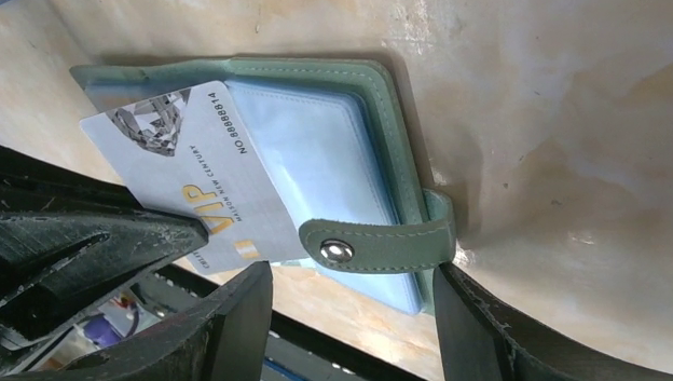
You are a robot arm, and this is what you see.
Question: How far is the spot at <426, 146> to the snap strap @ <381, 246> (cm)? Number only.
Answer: 3.0

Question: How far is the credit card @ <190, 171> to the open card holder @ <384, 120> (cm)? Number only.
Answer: 8.1

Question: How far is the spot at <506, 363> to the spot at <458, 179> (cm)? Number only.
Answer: 5.9

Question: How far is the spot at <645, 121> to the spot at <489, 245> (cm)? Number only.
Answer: 6.0

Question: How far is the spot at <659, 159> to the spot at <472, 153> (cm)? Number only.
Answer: 4.1

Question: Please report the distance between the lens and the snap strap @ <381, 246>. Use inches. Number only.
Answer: 4.9

